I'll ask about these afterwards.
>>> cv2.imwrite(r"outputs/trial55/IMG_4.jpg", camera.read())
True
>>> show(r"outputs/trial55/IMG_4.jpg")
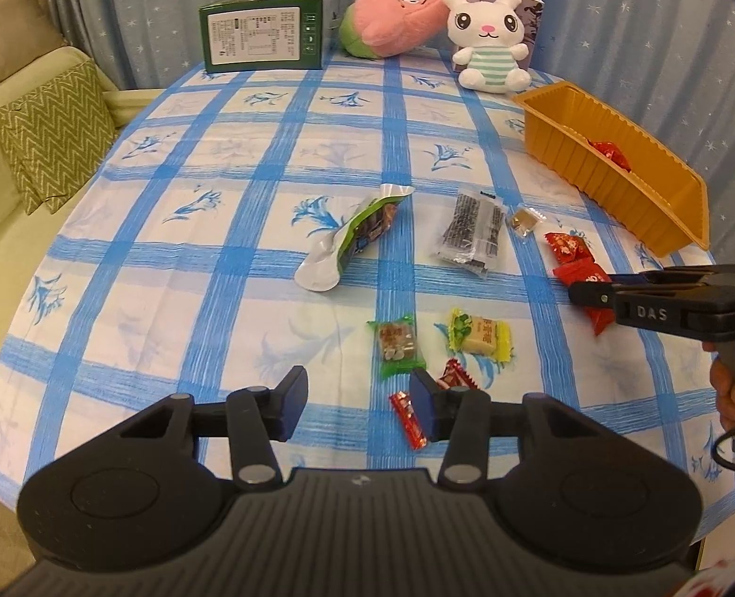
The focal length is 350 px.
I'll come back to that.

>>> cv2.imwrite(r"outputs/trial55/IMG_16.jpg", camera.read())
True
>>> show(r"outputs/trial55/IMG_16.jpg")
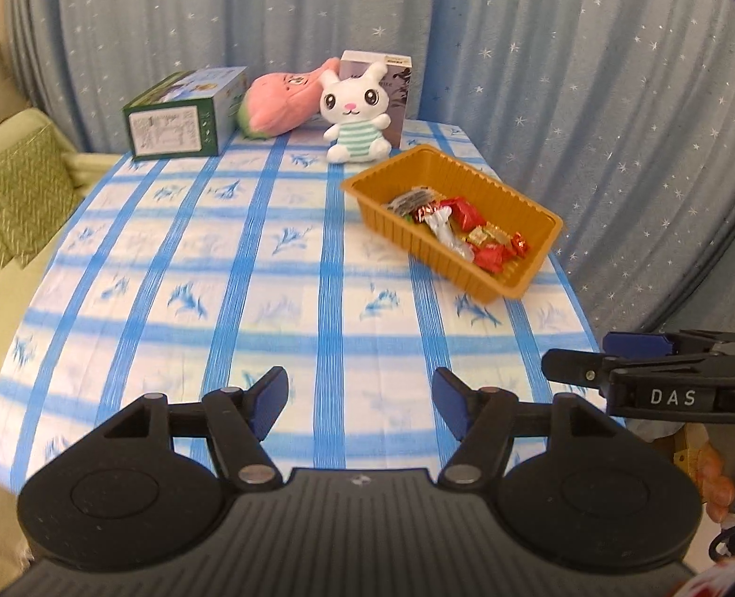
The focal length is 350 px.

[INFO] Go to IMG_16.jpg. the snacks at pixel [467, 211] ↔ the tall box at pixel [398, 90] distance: 29 cm
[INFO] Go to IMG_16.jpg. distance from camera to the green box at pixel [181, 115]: 52 cm
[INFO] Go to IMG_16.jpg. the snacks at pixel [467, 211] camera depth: 51 cm
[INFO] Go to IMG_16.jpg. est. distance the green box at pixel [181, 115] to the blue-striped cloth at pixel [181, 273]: 34 cm
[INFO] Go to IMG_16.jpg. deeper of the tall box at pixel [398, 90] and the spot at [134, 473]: The tall box at pixel [398, 90]
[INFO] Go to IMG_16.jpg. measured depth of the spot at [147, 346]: 34 cm
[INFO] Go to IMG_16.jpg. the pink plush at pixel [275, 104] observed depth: 59 cm
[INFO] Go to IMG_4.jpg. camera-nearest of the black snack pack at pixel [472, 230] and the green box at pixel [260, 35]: The black snack pack
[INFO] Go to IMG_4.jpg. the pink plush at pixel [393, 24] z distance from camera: 44 cm
